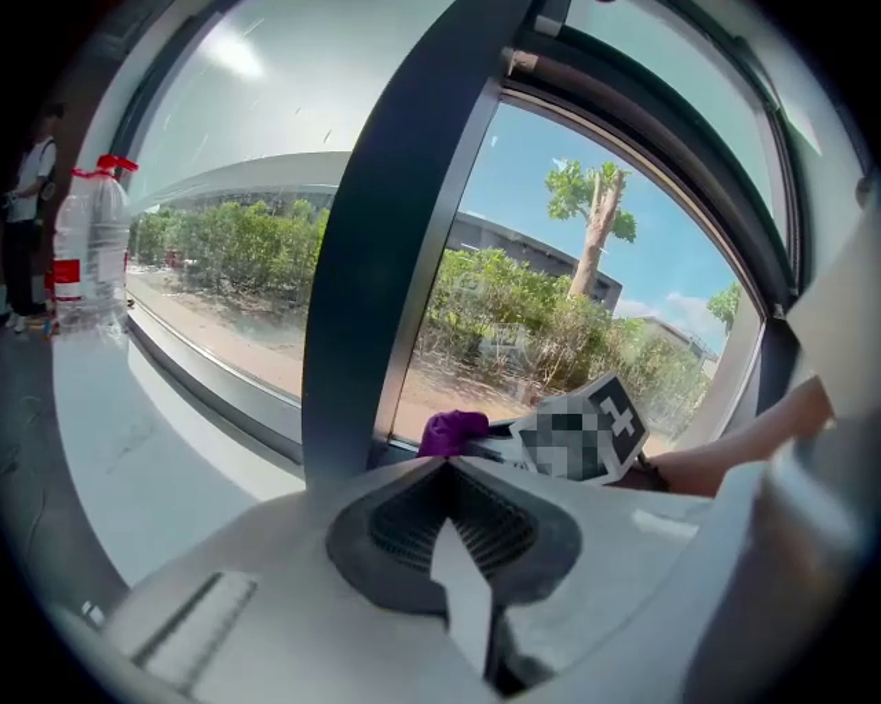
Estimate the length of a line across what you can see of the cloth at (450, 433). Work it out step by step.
Physical size ≈ 8.0 cm
Endpoints: (423, 433), (487, 433)
Apparent size = 487 − 423 = 64 px
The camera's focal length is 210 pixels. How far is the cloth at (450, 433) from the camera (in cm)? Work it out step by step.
Distance = focal length × physical size ÷ apparent size = 210 × 8.0 ÷ 64 = 26.2 cm
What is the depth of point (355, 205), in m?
0.114
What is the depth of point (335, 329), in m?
0.142
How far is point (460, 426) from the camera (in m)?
0.245
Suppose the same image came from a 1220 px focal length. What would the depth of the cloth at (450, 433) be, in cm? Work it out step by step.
Distance = focal length × physical size ÷ apparent size = 1220 × 8.0 ÷ 64 = 152.5 cm
